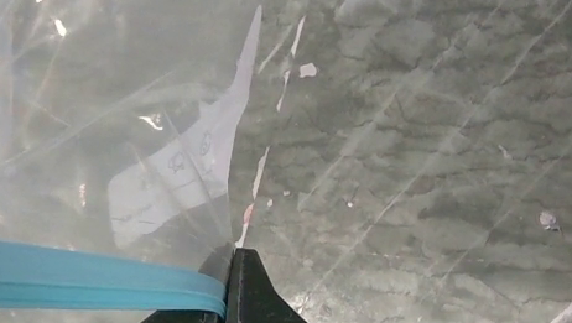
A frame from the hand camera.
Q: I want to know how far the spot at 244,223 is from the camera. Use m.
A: 0.248m.
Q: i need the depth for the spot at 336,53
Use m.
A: 0.232m.
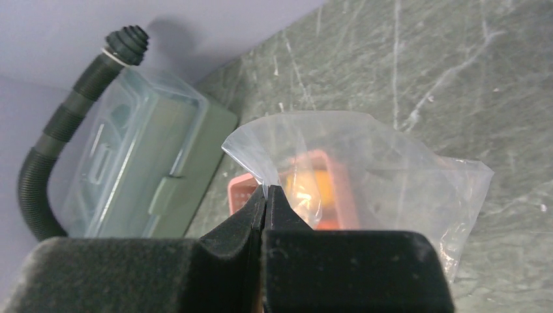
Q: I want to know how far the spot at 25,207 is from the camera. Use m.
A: 0.536m.
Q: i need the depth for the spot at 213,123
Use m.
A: 0.579m.
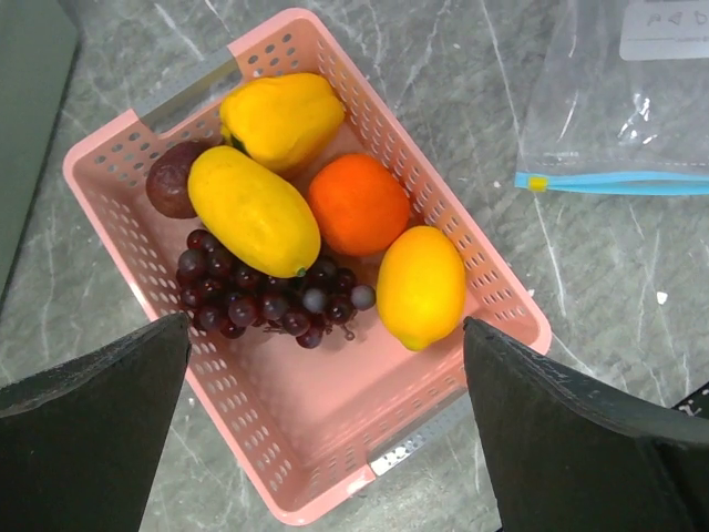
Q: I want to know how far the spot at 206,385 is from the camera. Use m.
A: 0.308m.
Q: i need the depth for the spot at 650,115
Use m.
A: 0.414m.
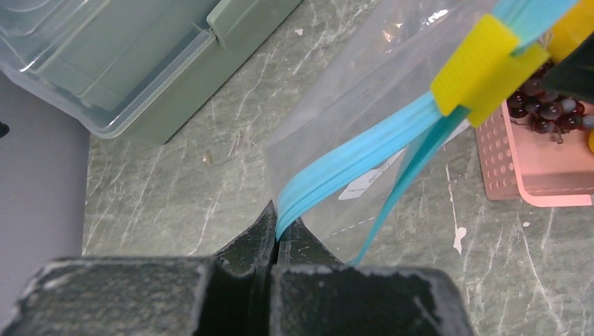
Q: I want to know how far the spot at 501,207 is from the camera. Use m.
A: 0.377m.
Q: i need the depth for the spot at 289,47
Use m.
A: 0.444m.
